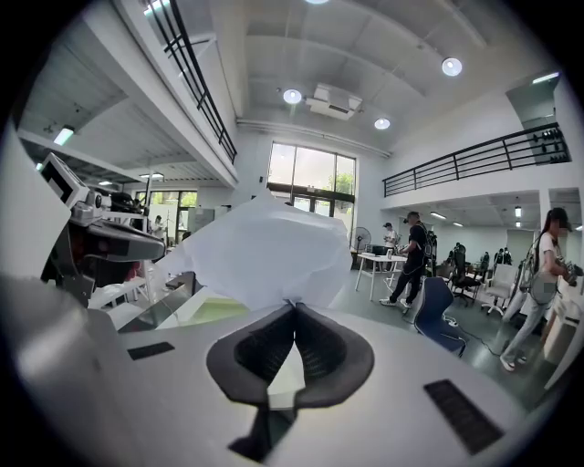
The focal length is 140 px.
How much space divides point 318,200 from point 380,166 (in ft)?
11.541

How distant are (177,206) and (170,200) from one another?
0.477 meters

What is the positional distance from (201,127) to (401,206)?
21.773 feet

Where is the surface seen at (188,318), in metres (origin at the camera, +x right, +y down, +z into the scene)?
(-0.471, 0.366, 0.462)

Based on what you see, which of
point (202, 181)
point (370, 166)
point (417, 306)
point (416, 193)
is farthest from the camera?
point (370, 166)

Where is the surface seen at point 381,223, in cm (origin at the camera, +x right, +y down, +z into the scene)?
(387.5, -56.3, 566.2)

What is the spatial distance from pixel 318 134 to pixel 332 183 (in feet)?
7.023

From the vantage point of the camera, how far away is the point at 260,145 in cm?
484.9

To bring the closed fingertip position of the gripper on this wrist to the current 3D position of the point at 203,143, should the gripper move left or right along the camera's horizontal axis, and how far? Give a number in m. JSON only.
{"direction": "left", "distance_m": 1.860}

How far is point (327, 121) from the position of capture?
4.806 m

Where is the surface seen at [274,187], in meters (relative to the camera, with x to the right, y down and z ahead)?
(-0.856, -1.894, 5.253)

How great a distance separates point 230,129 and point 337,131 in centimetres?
420.5

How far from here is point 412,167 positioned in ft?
13.171

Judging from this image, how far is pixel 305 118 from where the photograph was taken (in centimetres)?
466.1

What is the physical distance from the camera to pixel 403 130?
4.065 metres

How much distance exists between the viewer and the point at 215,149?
8.607 ft

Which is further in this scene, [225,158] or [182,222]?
[182,222]

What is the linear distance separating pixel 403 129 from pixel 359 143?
2088 millimetres

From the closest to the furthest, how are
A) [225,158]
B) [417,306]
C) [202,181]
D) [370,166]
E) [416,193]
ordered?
[417,306]
[225,158]
[416,193]
[202,181]
[370,166]

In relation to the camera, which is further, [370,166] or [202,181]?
[370,166]

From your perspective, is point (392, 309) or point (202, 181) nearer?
point (392, 309)

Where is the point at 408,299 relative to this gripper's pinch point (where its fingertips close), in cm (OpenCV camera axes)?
(214.9, 117.3, 196.6)

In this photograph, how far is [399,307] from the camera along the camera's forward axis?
2089 mm

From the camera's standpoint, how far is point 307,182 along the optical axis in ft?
18.048

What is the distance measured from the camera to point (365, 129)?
5077mm

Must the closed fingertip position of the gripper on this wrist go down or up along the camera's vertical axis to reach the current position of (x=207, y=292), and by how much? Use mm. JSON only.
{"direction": "down", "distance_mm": 291}

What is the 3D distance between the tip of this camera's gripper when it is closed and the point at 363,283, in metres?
3.983
